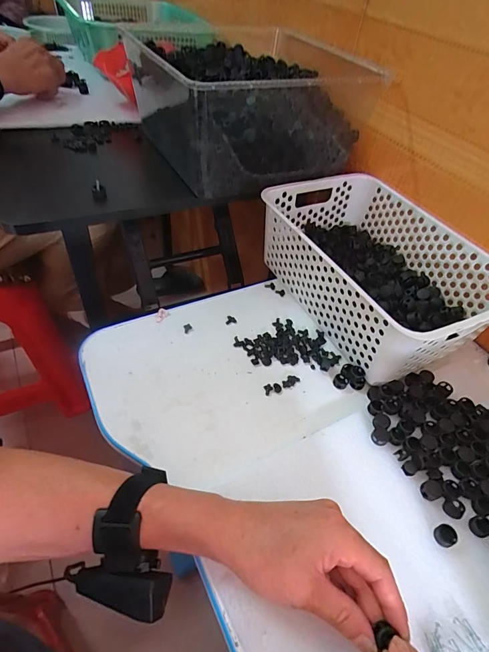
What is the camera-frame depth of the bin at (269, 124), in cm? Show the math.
Edges: (131, 77), (386, 77)
True size parallel to the image plane ≈ 38.7 cm
Apparent size = 386 − 131 = 255 px
Focal length ≈ 370 px
Depth = focal length × true size / apparent size = 370 × 38.7 / 255 = 56.2 cm
